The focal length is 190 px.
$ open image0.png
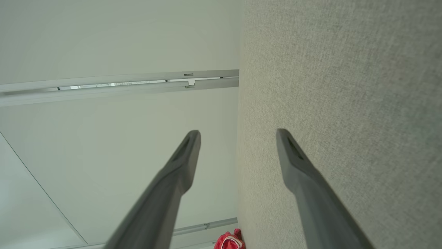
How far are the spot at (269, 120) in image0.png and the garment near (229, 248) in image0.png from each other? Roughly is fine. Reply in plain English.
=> Just about 19 in.
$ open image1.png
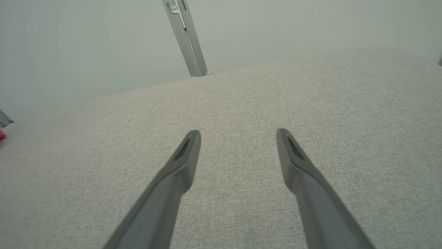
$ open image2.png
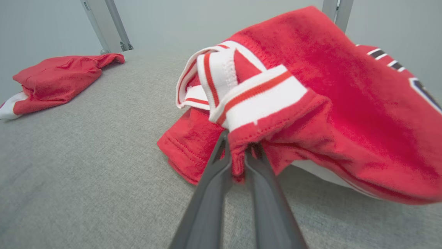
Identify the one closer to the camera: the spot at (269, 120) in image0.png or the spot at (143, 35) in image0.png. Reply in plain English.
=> The spot at (269, 120) in image0.png is in front.
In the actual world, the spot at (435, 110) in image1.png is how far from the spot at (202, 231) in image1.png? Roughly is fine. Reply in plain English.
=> 12 in
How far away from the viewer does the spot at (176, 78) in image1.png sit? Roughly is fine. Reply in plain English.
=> Depth: 31 in.
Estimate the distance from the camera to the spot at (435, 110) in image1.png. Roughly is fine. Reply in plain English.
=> Its depth is about 8 in.
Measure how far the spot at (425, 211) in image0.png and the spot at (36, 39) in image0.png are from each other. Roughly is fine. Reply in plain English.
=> Roughly 32 in.
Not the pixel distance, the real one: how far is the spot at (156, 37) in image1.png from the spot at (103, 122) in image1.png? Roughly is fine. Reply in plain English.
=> I'd say 18 in.
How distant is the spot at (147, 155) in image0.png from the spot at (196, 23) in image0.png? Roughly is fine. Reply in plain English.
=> I'd say 21 in.
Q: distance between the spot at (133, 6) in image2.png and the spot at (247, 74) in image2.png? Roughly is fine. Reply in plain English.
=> 41 in
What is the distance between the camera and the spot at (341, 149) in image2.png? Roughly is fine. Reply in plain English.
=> That's 4 in.
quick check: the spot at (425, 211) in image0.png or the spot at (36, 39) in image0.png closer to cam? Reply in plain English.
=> It's the spot at (425, 211) in image0.png.
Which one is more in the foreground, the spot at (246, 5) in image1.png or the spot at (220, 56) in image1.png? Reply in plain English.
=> That's the spot at (246, 5) in image1.png.
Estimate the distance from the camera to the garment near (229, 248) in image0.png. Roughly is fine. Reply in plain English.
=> Estimated at 23 in.
